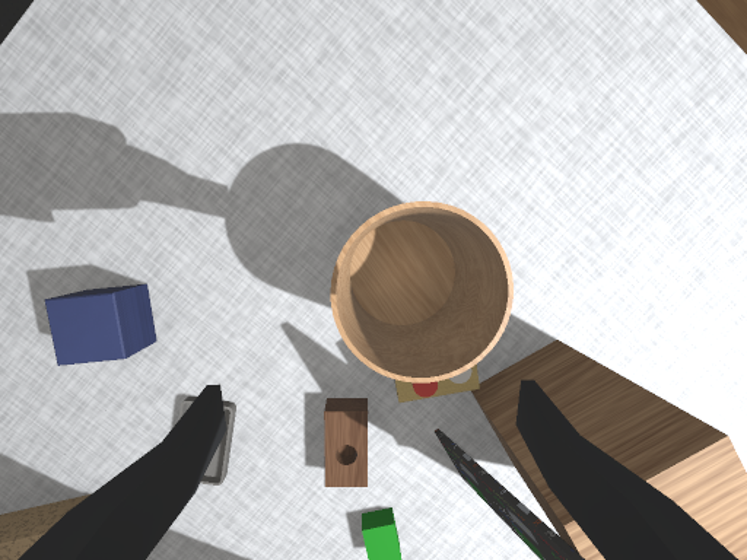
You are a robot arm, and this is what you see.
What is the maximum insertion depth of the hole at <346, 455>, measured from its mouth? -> roughly 1.4 cm
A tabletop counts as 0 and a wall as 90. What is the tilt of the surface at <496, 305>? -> roughly 89°
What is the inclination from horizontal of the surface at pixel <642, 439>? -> roughly 90°
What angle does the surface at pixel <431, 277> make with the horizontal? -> roughly 0°
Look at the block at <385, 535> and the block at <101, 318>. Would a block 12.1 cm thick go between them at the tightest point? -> yes
